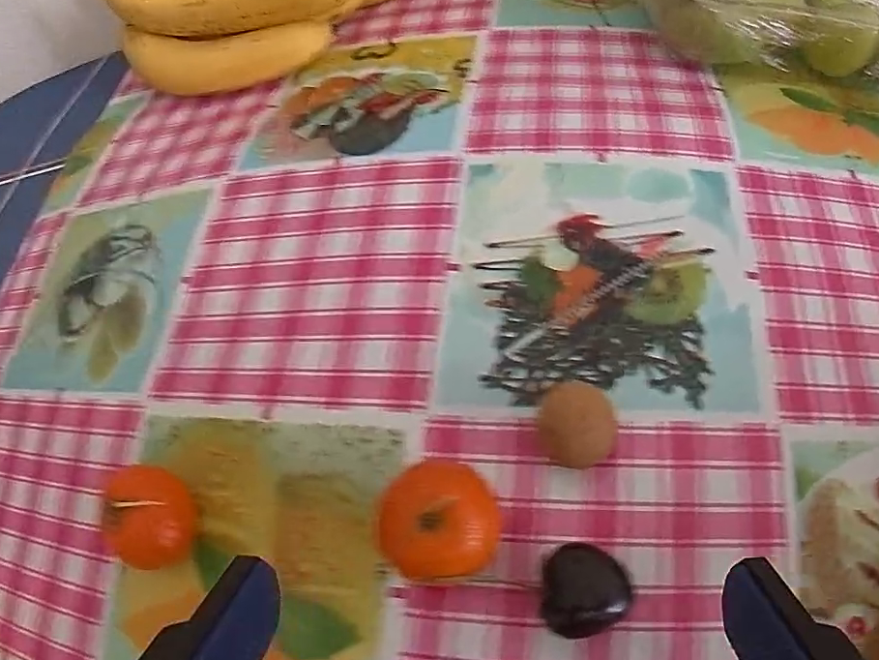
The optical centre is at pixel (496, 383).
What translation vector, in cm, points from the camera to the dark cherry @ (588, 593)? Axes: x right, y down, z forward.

(2.5, 5.4, 15.9)

